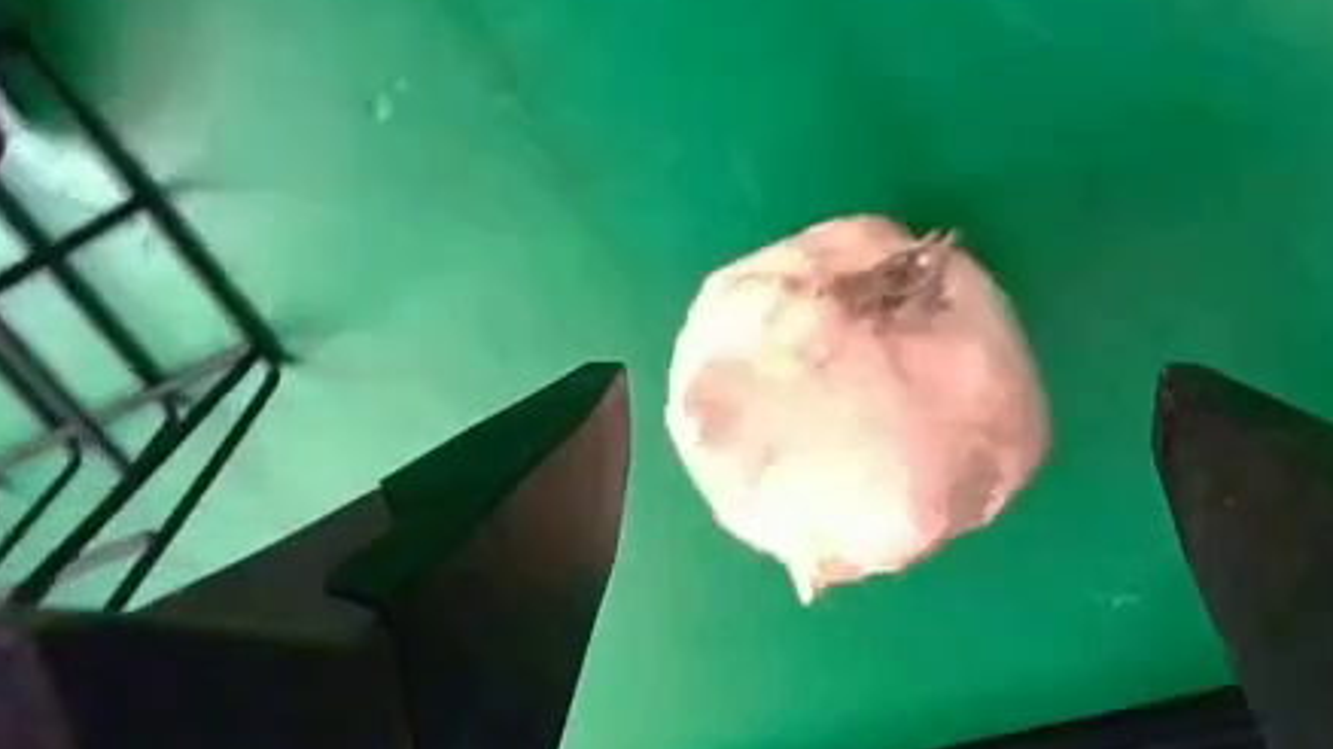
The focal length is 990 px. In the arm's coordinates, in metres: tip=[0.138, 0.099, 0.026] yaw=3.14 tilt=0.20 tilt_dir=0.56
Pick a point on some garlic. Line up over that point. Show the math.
Garlic: pixel (853, 382)
Going straight down, the gripper lands at: (906, 416)
Gap right in the image ≈ -0.005 m
Gap up in the image ≈ 0.008 m
Image right, in the arm's axes = (cos(yaw), sin(yaw)) = (cos(3.14), sin(3.14)) = (-1.000, 0.002)
Image up, in the arm's axes = (-sin(yaw), cos(yaw)) = (-0.002, -1.000)
Move = gap right * image right + gap up * image up = -0.005 * (-1.000, 0.002) + 0.008 * (-0.002, -1.000) = (0.005, -0.008) m
New position = tip + move = (0.138, 0.099) + (0.005, -0.008) = (0.143, 0.091) m
Distance to move = sqrt(0.005^2 + (-0.008)^2) = 0.009 m
Lined up already (within 0.02 m)? 0.009 < 0.02, so yes
